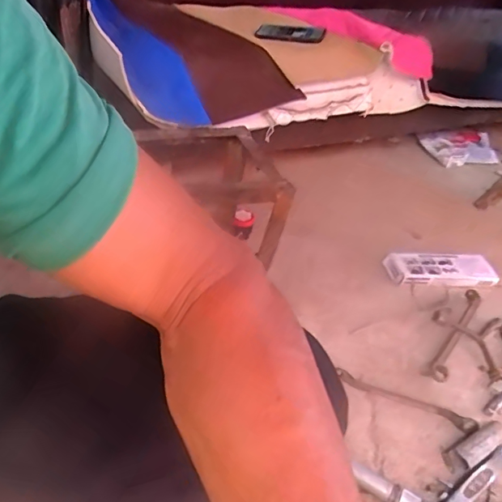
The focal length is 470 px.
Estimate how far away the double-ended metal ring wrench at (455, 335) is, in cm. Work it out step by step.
Edge pixels: (473, 288), (433, 378)
Physical size across the view ≈ 18.5 cm
Size in pixels = √((473 - 433)² + (378 - 288)²) = 98 px
Distance from the camera = focal length · physical size / size in pixels = 470 · 18.5 / 98 = 88.7 cm
